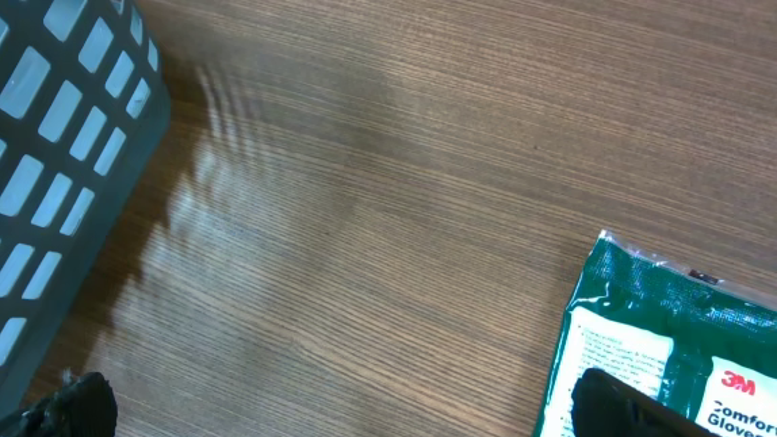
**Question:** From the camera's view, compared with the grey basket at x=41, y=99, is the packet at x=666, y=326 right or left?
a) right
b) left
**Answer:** a

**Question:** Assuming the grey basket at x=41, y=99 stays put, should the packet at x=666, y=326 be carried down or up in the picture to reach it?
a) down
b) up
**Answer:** b

